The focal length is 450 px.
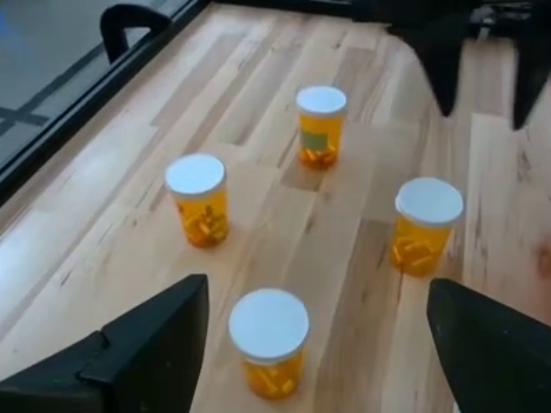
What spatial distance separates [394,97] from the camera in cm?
52.1

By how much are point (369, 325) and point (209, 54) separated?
434 mm

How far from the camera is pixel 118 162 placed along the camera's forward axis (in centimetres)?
45.1

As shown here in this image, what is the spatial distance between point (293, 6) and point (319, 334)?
0.549m

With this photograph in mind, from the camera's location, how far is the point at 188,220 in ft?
1.152

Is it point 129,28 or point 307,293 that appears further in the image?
point 129,28

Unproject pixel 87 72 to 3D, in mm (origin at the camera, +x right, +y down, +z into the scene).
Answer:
(-929, -662, 2249)

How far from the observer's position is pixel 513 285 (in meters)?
0.336

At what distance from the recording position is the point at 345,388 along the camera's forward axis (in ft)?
0.933

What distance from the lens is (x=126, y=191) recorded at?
421 mm

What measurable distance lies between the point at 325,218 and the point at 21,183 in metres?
0.291

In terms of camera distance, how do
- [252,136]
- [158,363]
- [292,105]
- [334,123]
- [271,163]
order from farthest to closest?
1. [292,105]
2. [252,136]
3. [271,163]
4. [334,123]
5. [158,363]

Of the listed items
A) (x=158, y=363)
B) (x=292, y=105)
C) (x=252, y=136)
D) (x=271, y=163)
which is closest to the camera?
(x=158, y=363)

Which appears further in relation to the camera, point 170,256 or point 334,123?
point 334,123

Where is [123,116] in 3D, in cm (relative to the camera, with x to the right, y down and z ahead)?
(-17.0, -10.0, 50.7)

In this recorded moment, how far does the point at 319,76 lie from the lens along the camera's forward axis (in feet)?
1.828

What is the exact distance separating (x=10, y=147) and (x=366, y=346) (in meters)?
1.953

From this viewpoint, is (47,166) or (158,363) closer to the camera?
(158,363)

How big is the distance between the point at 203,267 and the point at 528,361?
1.000 ft

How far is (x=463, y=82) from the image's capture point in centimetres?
54.2

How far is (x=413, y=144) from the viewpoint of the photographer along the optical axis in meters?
0.460

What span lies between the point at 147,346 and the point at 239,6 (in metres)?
0.722

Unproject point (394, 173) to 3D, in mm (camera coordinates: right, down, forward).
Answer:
(114, -32, 430)
